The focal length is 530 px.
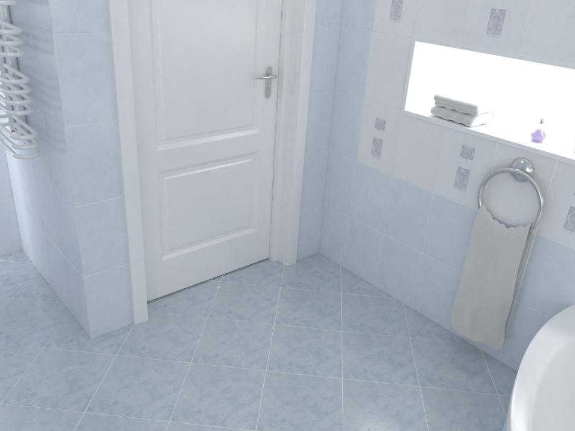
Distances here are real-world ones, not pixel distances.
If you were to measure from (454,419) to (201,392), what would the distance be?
1029 mm

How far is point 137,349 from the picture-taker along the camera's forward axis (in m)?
2.39

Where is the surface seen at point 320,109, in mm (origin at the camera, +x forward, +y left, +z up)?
(2849, -177, 568)

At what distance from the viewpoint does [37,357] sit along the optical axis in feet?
7.56

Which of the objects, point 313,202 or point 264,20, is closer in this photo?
point 264,20

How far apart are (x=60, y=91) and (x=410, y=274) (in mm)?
1846

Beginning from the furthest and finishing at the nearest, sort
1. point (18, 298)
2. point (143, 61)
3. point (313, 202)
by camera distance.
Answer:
point (313, 202)
point (18, 298)
point (143, 61)

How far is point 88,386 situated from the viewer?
7.11ft

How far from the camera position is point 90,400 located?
2.10 meters

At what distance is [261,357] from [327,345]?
32 centimetres

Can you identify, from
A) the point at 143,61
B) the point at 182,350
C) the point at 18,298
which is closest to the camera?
the point at 143,61

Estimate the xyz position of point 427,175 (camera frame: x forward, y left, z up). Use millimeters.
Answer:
(2529, -668, 191)

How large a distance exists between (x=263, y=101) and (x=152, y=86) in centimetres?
63

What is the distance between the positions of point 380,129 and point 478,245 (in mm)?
766

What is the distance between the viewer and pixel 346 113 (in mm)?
2835

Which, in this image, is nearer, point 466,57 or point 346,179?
point 466,57

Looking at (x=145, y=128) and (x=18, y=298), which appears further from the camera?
(x=18, y=298)

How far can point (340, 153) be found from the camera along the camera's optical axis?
2943mm

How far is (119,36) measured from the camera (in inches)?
78.5

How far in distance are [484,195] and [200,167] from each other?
1.34m

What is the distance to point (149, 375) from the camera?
7.36 feet

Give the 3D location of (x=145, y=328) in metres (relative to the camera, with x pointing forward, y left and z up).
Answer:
(2.52, 0.68, -0.54)

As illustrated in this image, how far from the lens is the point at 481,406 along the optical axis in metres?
2.19
